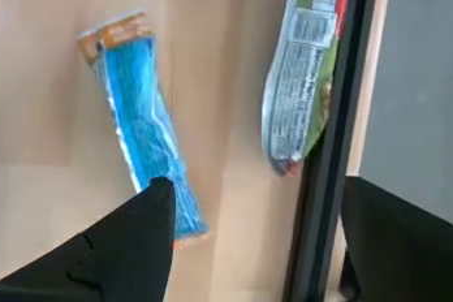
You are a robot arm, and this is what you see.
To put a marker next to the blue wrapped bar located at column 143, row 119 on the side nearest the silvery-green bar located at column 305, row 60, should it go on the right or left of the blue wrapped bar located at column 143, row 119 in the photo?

Right

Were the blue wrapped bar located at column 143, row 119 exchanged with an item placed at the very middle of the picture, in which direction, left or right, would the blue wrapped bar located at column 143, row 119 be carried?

Right

